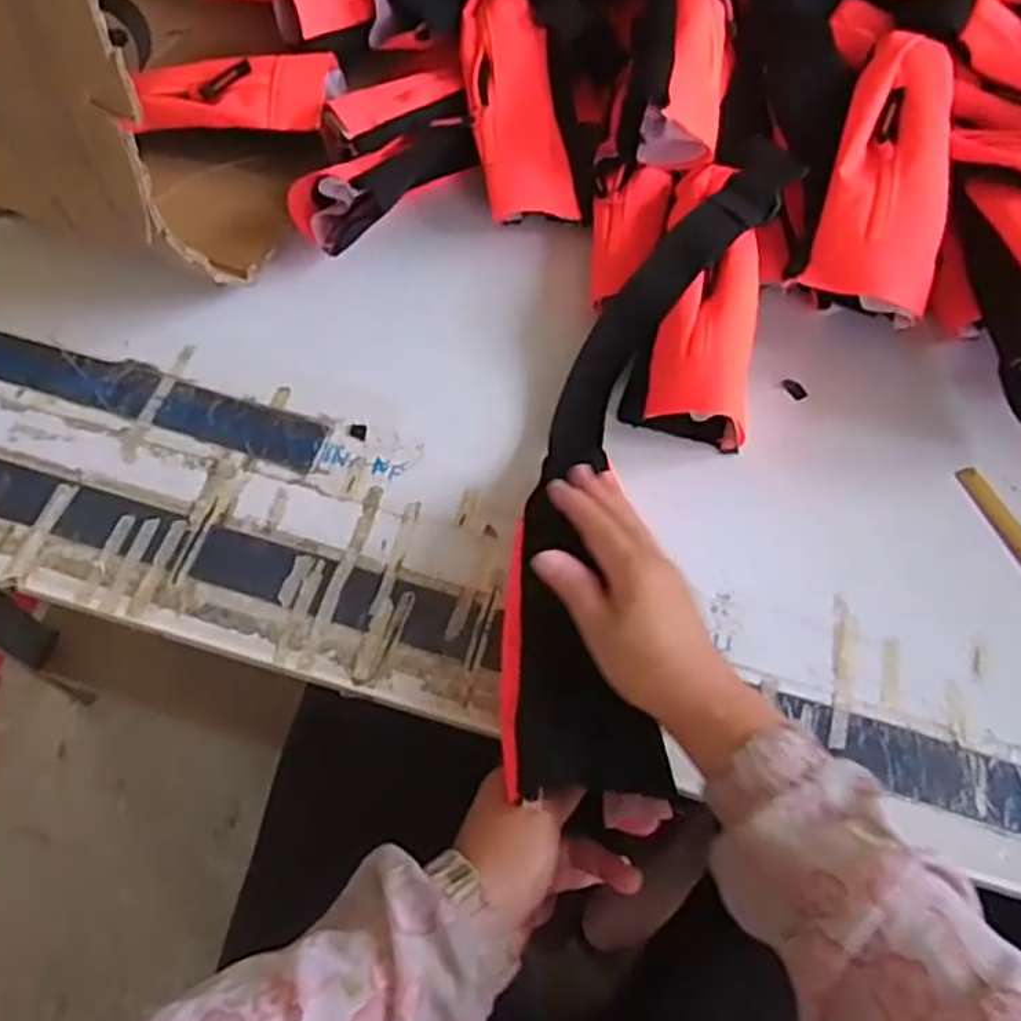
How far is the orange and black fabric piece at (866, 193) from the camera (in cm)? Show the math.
Edge pixels: (936, 41), (860, 303)
True span ~ 20.2 cm
Span in the image = sqrt((936 - 860)**2 + (303 - 41)**2) = 273 px
Focal length ~ 840 px
Depth = focal length * true span / span in the image = 840 * 20.2 / 273 = 62.2 cm
